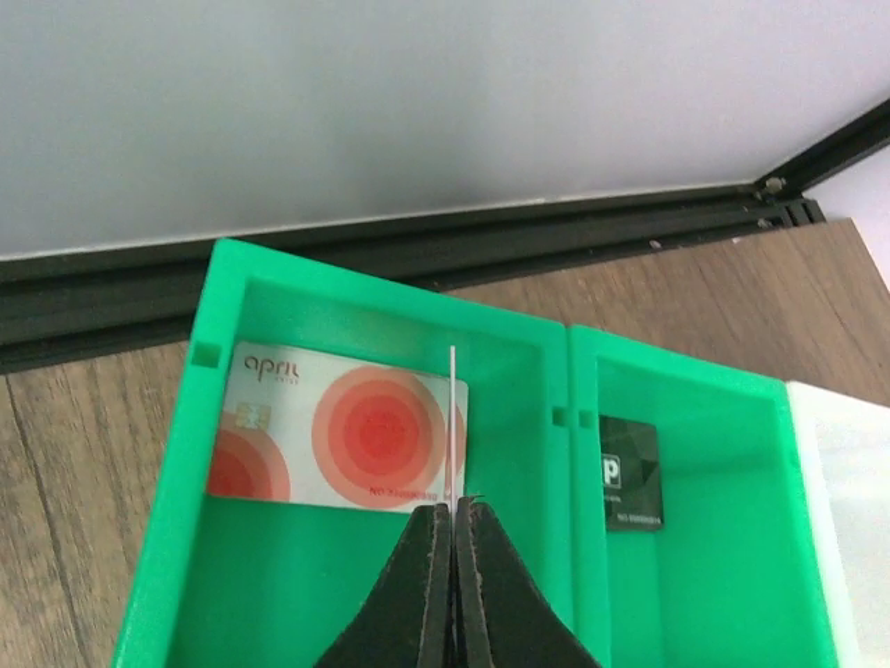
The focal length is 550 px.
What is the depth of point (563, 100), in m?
0.281
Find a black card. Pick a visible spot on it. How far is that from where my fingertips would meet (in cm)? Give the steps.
Where the fingertips would meet: at (454, 537), depth ≈ 9.5 cm
Black card: at (632, 472), depth ≈ 27.2 cm
Ahead = object depth - fingertip depth = 27.2 - 9.5 = 17.7 cm
Right of the fingertips ≈ 9.0 cm
Down from the fingertips ≈ 3.2 cm
Straight-line distance = √(ahead² + right² + down²) = √(17.7² + 9.0² + 3.2²) = 20.1 cm
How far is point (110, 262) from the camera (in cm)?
25.4
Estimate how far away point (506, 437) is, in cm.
20.2
